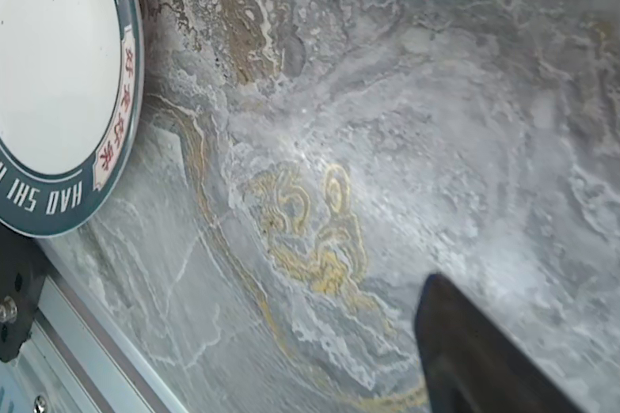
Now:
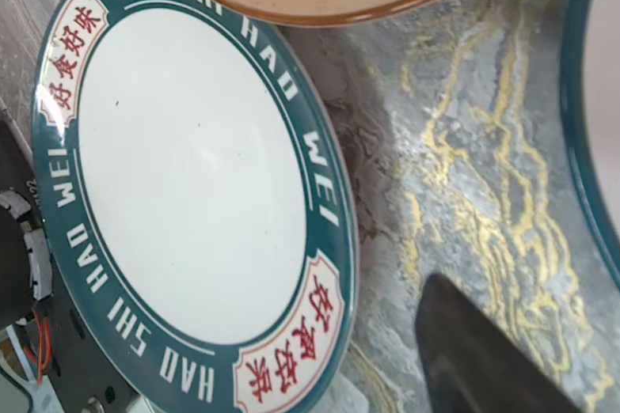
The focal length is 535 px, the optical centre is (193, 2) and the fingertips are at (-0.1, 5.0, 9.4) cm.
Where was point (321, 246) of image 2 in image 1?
[124, 23]
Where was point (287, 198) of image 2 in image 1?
[106, 10]
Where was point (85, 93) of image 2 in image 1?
out of view
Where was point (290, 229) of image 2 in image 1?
[111, 33]
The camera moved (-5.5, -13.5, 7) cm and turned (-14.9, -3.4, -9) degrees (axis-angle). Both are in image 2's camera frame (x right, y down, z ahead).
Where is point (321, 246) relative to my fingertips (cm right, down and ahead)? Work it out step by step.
Match in image 1: (124, 23)
Lens distortion: small
Corrected for the turn = (124, 23) rotated by (14.9, 3.4, 9) degrees = (163, -126)
Parallax in y = -126 − 246 = -372 px
Pixels from centre = -126 − 2 = -128 px
Depth = (focal length × move down − pixels from centre × move ahead) ÷ parallax = (535 × (-13.5) − (-128) × 7) ÷ (-372) = (-7222.5 − (-896)) ÷ (-372) = -6326.5 ÷ (-372) = 17.0 cm
Right of the camera ≈ 4.1 cm
Down from the camera ≈ 7.3 cm
Offset = (right, down, depth) − fingertips = (4.1, 7.3, 17.0) − (-0.1, 5.0, 9.4) = (4.2, 2.3, 7.6) cm
Would the fingertips close on that exact spot? no
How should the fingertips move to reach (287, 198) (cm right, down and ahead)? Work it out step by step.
Match in image 1: (106, 10)
Lens distortion: small
Corrected for the turn = (106, 10) rotated by (14.9, 3.4, 9) degrees = (147, -143)
Parallax in y = -143 − 198 = -341 px
Pixels from centre = -143 − 2 = -145 px
Depth = (focal length × move down − pixels from centre × move ahead) ÷ parallax = (535 × (-13.5) − (-145) × 7) ÷ (-341) = (-7222.5 − (-1015)) ÷ (-341) = -6207.5 ÷ (-341) = 18.2 cm
Right of the camera ≈ 3.2 cm
Down from the camera ≈ 6.3 cm
Offset = (right, down, depth) − fingertips = (3.2, 6.3, 18.2) − (-0.1, 5.0, 9.4) = (3.3, 1.3, 8.8) cm
Would the fingertips close on that exact spot? no
